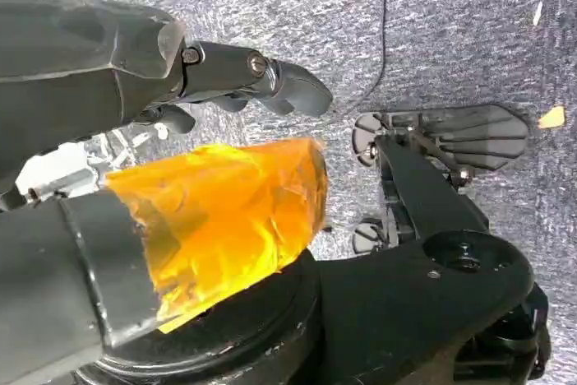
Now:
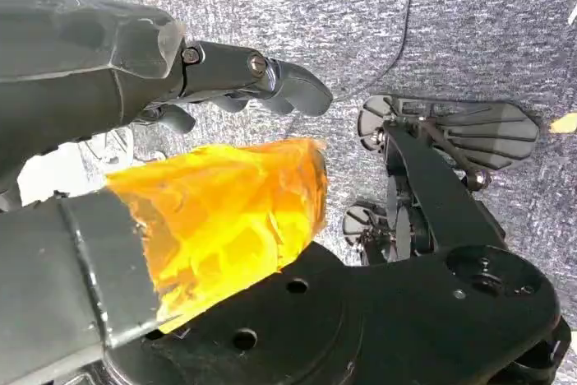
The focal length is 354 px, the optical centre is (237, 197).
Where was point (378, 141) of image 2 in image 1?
[372, 156]
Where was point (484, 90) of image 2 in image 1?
[468, 96]
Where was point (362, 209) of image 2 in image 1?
[369, 225]
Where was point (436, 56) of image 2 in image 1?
[416, 70]
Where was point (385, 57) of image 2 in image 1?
[369, 77]
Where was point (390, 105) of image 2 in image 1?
[381, 121]
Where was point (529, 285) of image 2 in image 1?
[506, 262]
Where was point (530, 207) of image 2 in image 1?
[536, 205]
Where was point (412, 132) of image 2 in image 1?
[403, 142]
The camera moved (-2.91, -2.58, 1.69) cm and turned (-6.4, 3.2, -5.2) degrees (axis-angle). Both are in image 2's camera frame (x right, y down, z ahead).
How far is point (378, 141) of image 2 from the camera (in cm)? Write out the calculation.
Same point in image 1: (372, 156)
Lens distortion: small
Without the rotation = (372, 156) rotated by (6.4, -3.2, 5.2) degrees = (357, 128)
Shift in x = 357 - 378 = -21 px
Pixels from centre = 357 - 237 = 120 px
Depth = (focal length × move right - pixels from centre × move ahead) / shift = (354 × (-2.91) - 120 × 1.69) / (-21) = (-1030.14 - 202.8) / (-21) = -1232.94 / (-21) = 58.7 cm
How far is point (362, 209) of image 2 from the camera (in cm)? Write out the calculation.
Same point in image 1: (369, 225)
Lens distortion: small
Without the rotation = (369, 225) rotated by (6.4, -3.2, 5.2) degrees = (345, 196)
Shift in x = 345 - 362 = -17 px
Pixels from centre = 345 - 237 = 108 px
Depth = (focal length × move right - pixels from centre × move ahead) / shift = (354 × (-2.91) - 108 × 1.69) / (-17) = (-1030.14 - 182.52) / (-17) = -1212.66 / (-17) = 71.3 cm
